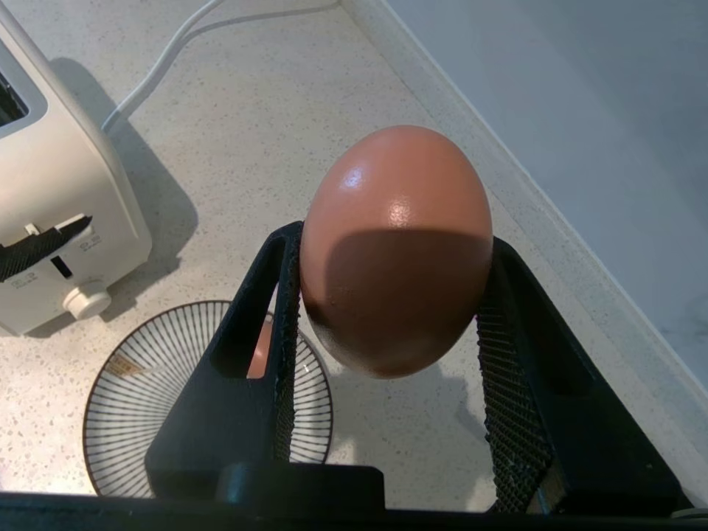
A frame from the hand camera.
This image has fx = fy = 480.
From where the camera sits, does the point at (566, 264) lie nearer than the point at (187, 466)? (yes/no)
No.

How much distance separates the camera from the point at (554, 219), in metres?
0.493

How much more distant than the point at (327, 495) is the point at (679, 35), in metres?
0.295

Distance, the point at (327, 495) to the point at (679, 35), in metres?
0.430

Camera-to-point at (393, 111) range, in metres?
0.526

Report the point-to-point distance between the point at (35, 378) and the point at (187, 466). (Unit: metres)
0.356

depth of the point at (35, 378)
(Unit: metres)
0.345

